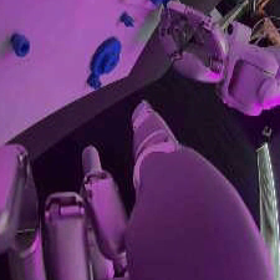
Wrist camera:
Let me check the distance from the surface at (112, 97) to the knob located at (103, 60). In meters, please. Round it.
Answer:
0.22 m
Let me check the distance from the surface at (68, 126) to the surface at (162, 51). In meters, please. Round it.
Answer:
0.34 m
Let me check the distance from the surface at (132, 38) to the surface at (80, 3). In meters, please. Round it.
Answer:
0.17 m
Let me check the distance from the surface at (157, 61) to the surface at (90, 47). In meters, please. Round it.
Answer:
0.39 m
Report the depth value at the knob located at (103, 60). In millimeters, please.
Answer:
260 mm
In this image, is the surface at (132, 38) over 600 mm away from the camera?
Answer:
No
